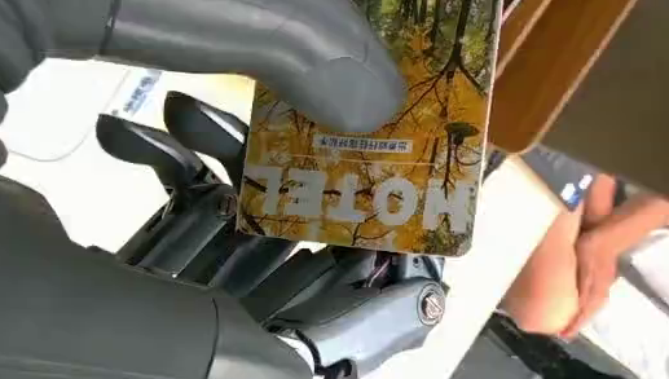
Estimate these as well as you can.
Q: Say the depth of the card seen at <441, 70>. Give it in mm. Return JSON.
A: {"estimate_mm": 116}
Q: Check: the point at <540, 92> nearer than 100 millimeters to camera? Return JSON.
A: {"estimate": false}
Q: Which one is deeper in the image, the point at <648, 176> or the point at <571, 0>? Return JSON.
A: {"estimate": "point at <648, 176>"}
Q: Assess if the point at <513, 270> is at a larger distance from the camera than the point at <418, 95>. Return JSON.
A: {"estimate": true}
Q: How far away from the viewer does the point at <418, 141> sit, in mm? Return JSON.
A: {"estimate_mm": 119}
Q: What depth would a depth sensor at the camera report for the point at <396, 373>, in mm? Return JSON.
A: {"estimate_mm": 573}
